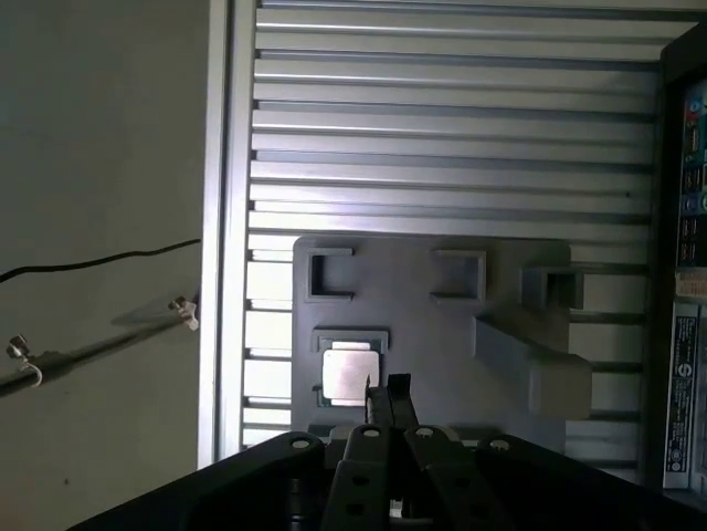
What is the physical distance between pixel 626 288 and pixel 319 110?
0.281m

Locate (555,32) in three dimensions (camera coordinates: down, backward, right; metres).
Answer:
(-0.185, -0.337, 0.156)

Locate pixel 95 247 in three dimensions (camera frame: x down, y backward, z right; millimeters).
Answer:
(-63, -1161, -694)

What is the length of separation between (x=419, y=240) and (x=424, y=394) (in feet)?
0.397

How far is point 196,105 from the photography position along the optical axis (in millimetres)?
1147

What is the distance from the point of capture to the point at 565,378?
203mm

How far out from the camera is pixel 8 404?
119.1cm

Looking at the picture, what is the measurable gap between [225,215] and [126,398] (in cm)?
105.3

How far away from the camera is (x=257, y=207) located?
13.70 inches

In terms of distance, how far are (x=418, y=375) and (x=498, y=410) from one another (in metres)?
0.070

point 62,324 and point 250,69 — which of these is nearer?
point 250,69

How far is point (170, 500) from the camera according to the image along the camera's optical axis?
0.086m

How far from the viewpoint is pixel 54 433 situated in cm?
119.2

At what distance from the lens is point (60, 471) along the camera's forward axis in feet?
3.934

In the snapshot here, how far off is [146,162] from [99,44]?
1.106 ft

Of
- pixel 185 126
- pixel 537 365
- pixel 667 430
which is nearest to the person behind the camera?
pixel 537 365

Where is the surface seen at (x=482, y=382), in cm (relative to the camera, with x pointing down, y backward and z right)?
(8.8, -34.3, 10.1)

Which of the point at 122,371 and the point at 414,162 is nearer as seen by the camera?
the point at 414,162

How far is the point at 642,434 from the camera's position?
341 millimetres

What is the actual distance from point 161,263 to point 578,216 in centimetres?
106.9

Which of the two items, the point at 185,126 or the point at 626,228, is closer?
the point at 626,228

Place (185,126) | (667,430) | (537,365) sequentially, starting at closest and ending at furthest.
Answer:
(537,365) → (667,430) → (185,126)

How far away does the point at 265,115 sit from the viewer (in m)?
0.345
